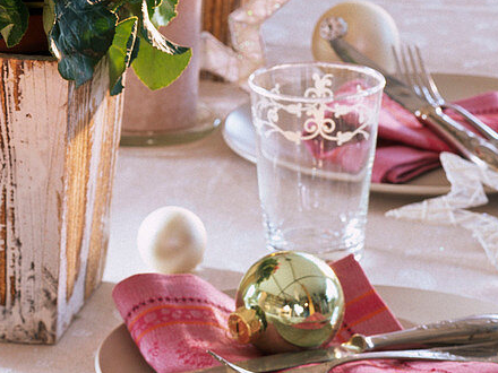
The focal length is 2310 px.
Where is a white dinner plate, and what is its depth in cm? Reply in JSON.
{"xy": [409, 188], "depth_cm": 140.3}
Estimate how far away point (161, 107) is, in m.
1.500
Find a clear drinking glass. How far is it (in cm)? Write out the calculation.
Position in the image: (315, 154)
Edge pixels: (315, 64), (315, 253)
Span in the image = 253 − 64 = 189 px
Physical span ≈ 10.5 cm
Depth = focal length × physical span / span in the image = 2310 × 10.5 / 189 = 128.3 cm
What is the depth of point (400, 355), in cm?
115.2
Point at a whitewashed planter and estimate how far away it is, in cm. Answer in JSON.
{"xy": [8, 166], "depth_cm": 122.2}
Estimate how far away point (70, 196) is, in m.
1.225
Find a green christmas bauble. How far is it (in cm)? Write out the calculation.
Position in the image: (286, 303)
Edge pixels: (229, 322), (340, 285)
Span in the image = √((340 − 229)² + (322 − 285)²) = 117 px
Physical span ≈ 5.9 cm
Depth = focal length × physical span / span in the image = 2310 × 5.9 / 117 = 116.5 cm
